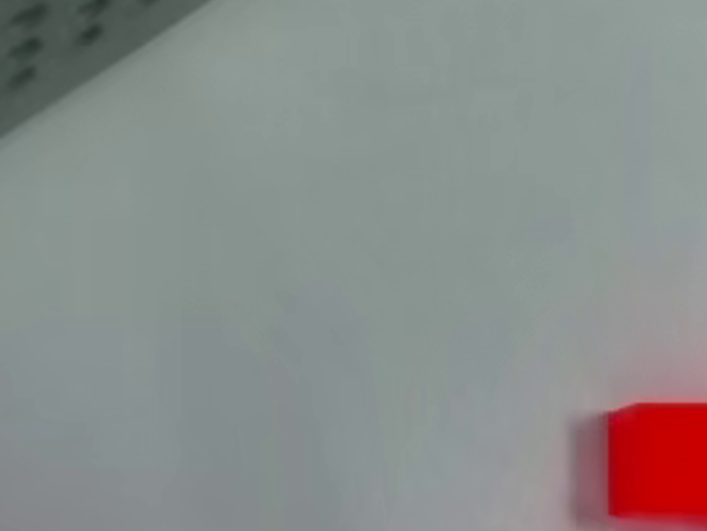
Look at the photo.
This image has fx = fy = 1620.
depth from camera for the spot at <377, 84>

25.2 centimeters

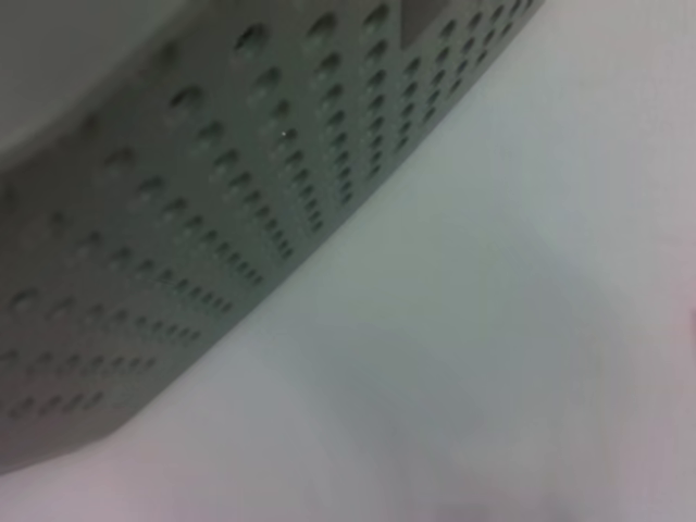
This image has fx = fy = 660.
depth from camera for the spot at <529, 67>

21.2 centimeters

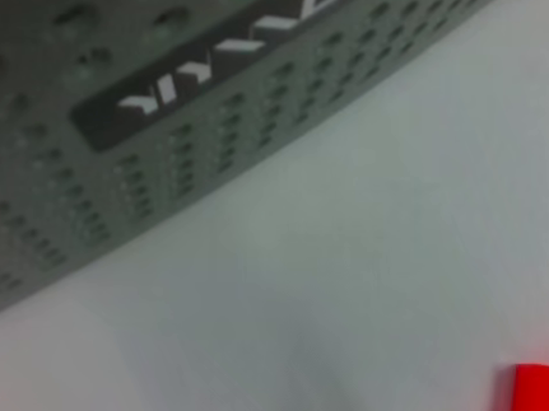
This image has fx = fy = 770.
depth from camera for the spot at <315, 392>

20.2 centimeters

